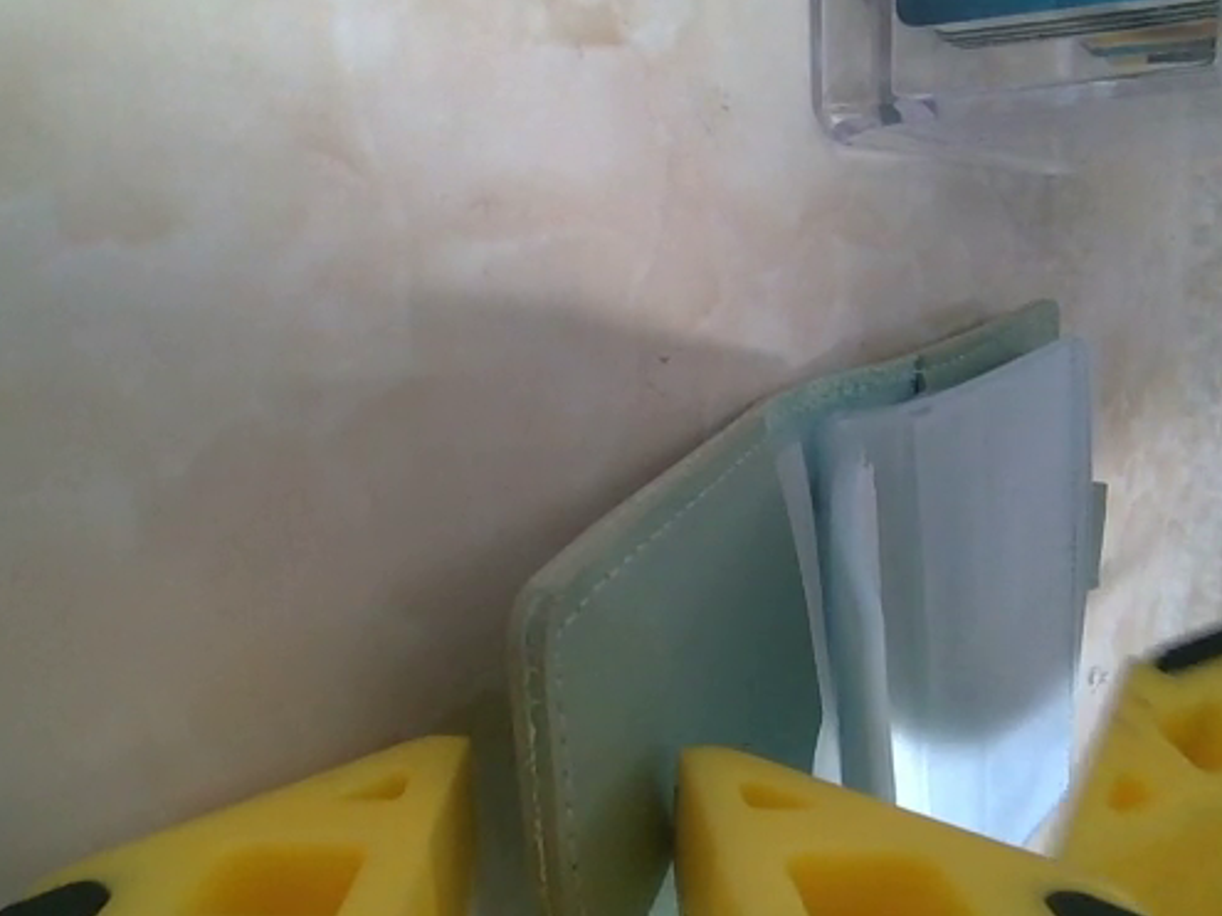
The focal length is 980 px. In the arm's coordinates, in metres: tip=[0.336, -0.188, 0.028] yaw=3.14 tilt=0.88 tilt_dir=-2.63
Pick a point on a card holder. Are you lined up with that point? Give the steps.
Card holder: at (660, 643)
Going straight down, the gripper lands at: (577, 789)
Offset right in the picture: about 0.008 m
Offset up in the picture: about 0.014 m
Picture right, in the arm's axes = (cos(yaw), sin(yaw)) = (cos(3.14), sin(3.14)) = (-1.000, 0.002)
Picture up, in the arm's axes = (-sin(yaw), cos(yaw)) = (-0.002, -1.000)
Move = offset right * picture right + offset up * picture up = 0.008 * (-1.000, 0.002) + 0.014 * (-0.002, -1.000) = (-0.008, -0.014) m
Goal = tip + move = (0.336, -0.188) + (-0.008, -0.014) = (0.328, -0.202) m
Length of the move = sqrt((-0.008)^2 + (-0.014)^2) = 0.016 m
Lined up (within 0.02 m)? 0.016 < 0.02, so yes
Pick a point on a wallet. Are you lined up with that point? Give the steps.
Wallet: at (840, 598)
Going straight down, the gripper lands at: (577, 789)
Offset right in the picture: about 0.061 m
Offset up in the picture: about 0.008 m
Picture right, in the arm's axes = (cos(yaw), sin(yaw)) = (cos(3.14), sin(3.14)) = (-1.000, 0.002)
Picture up, in the arm's axes = (-sin(yaw), cos(yaw)) = (-0.002, -1.000)
Move = offset right * picture right + offset up * picture up = 0.061 * (-1.000, 0.002) + 0.008 * (-0.002, -1.000) = (-0.061, -0.008) m
Goal = tip + move = (0.336, -0.188) + (-0.061, -0.008) = (0.275, -0.196) m
Length of the move = sqrt((-0.061)^2 + (-0.008)^2) = 0.062 m
Lined up (within 0.02 m)? 0.062 >= 0.02, so no
